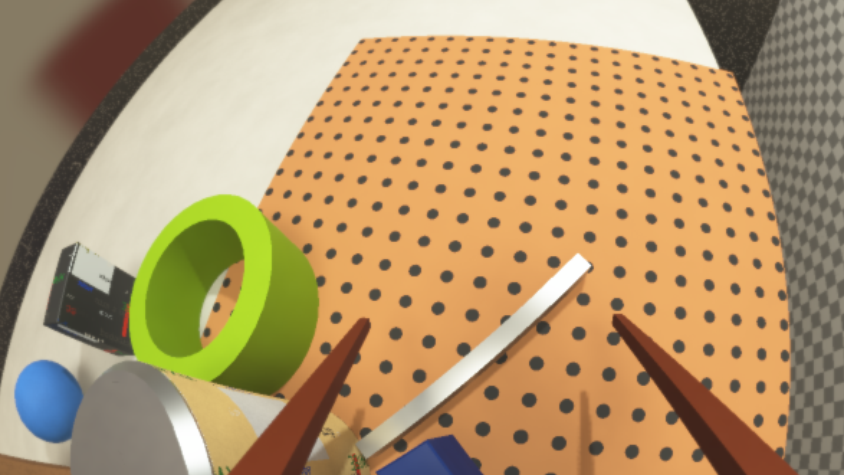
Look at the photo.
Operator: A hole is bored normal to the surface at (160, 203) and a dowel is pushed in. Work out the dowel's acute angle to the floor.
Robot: 90 deg
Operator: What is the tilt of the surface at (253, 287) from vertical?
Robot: 90 deg
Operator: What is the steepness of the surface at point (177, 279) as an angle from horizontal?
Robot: 90 deg
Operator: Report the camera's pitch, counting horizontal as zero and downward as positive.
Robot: 59 deg
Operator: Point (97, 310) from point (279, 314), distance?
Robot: 16.2 cm
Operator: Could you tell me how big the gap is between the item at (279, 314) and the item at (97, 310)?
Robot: 5.6 cm
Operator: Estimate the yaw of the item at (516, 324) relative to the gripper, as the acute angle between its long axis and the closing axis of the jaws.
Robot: 40 deg
